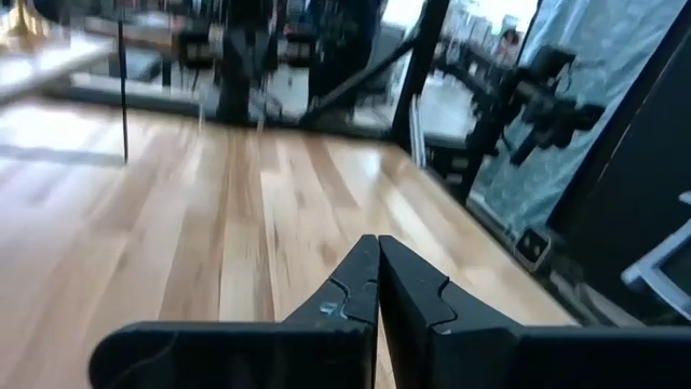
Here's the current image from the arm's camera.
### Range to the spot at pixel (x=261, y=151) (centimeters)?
about 56.0 centimeters

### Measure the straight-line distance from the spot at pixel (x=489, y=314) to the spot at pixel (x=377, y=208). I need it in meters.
about 0.432 meters

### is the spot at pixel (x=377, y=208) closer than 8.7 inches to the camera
no

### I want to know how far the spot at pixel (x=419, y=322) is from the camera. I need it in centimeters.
about 6.4 centimeters

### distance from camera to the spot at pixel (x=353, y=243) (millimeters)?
about 406 millimeters

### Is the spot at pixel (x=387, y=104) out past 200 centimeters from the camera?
no

